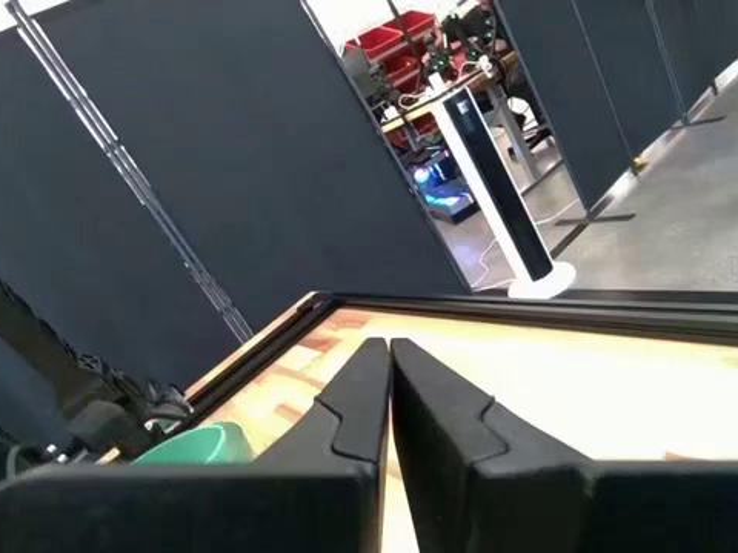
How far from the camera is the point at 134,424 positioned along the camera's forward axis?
689mm

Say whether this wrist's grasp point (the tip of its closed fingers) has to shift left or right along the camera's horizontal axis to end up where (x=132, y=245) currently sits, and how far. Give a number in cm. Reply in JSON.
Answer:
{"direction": "left", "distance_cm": 71.7}

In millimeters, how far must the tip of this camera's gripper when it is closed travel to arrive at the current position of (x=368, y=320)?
615

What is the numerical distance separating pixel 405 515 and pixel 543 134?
382.5 centimetres

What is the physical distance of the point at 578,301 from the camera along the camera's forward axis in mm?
467

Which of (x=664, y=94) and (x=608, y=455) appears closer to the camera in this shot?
(x=608, y=455)

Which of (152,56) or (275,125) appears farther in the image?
(275,125)

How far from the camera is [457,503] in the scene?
0.06 m

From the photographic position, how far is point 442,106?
74.76 inches

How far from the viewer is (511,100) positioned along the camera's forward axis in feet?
11.32

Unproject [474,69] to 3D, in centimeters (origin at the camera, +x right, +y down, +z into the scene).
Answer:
(65.1, -128.9, 313.3)

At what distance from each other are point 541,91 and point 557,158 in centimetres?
130.0

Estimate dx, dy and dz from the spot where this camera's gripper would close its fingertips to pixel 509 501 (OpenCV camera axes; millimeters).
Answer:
(9, 4, -60)

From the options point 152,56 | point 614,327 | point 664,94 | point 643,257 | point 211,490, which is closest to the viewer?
point 211,490

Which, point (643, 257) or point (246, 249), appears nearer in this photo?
point (246, 249)

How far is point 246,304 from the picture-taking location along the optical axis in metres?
1.63

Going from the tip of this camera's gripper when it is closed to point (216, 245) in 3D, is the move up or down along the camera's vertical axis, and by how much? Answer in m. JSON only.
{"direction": "up", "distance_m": 0.120}

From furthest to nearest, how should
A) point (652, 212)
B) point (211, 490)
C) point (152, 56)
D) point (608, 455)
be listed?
point (652, 212) > point (152, 56) > point (608, 455) > point (211, 490)

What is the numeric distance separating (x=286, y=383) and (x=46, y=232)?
107.9cm

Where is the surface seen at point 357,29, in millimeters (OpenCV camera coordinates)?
(-89, -1796, 3614)

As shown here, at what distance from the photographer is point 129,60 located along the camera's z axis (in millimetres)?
1429

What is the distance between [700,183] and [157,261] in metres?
2.28

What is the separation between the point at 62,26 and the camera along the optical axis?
4.412ft

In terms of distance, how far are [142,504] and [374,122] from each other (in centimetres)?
188.0

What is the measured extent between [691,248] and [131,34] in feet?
6.67

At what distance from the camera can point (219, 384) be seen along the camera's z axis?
30.51 inches

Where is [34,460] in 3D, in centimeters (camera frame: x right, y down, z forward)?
(-23.9, 13.1, 34.2)
